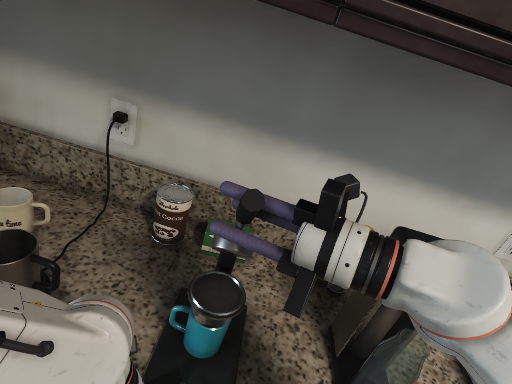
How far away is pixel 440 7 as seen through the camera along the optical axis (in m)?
0.387

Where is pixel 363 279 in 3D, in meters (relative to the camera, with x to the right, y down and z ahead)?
(0.100, 0.082, 0.286)

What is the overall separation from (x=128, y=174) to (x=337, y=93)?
628 mm

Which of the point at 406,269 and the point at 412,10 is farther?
the point at 412,10

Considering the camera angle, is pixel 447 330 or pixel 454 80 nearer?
pixel 447 330

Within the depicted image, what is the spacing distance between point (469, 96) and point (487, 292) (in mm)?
667

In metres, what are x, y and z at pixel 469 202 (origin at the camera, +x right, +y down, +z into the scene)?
(0.604, 0.030, 0.867)

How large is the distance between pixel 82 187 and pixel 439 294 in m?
0.979

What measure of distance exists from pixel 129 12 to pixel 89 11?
9.8 centimetres

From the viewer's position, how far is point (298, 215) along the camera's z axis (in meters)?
0.311

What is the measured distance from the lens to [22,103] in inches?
33.70

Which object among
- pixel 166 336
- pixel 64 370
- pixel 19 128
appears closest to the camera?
pixel 64 370

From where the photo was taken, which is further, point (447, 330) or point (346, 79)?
point (346, 79)

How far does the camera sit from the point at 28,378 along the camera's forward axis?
25.3 cm

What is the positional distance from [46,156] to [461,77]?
1127 millimetres

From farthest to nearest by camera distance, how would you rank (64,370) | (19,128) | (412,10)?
(19,128), (412,10), (64,370)

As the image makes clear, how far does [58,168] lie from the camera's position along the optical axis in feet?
3.021

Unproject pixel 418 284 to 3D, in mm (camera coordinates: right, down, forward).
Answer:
(139, 79, 262)

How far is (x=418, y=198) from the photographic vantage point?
877 millimetres

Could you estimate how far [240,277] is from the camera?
838 mm

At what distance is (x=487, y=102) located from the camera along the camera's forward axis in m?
0.738

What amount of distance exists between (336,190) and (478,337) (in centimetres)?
16.2

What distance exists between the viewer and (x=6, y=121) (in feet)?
2.911
